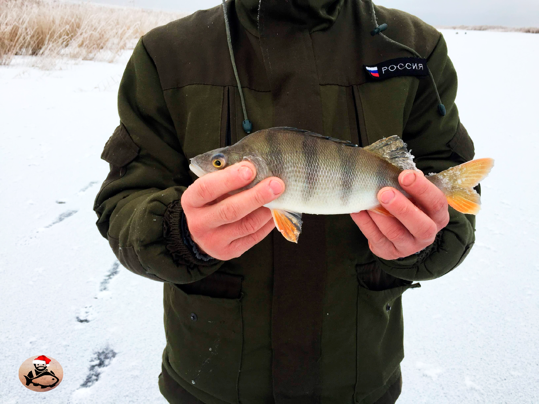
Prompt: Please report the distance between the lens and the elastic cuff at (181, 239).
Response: 584 mm

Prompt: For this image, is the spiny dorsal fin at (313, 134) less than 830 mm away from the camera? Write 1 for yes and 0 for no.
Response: 1

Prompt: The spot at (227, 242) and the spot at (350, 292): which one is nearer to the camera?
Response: the spot at (227, 242)

